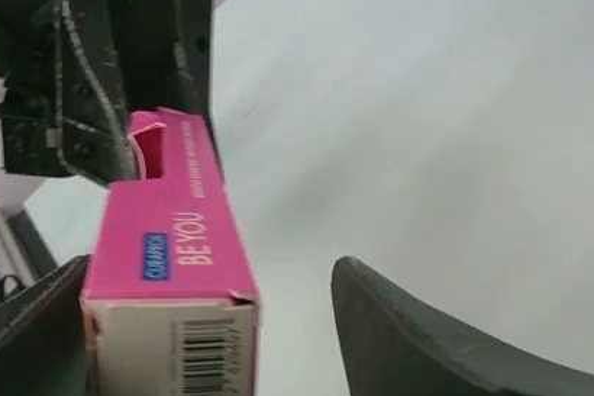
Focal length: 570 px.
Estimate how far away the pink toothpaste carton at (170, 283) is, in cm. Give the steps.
True size ≈ 3.1 cm
Endpoints: (84, 287), (253, 281)
Size in the image = √((253 − 84)² + (287 − 281)²) = 169 px
Depth = focal length × true size ÷ size in the image = 570 × 3.1 ÷ 169 = 10.5 cm
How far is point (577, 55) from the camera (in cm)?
52.5
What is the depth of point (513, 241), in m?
0.46
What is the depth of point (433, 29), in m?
0.64
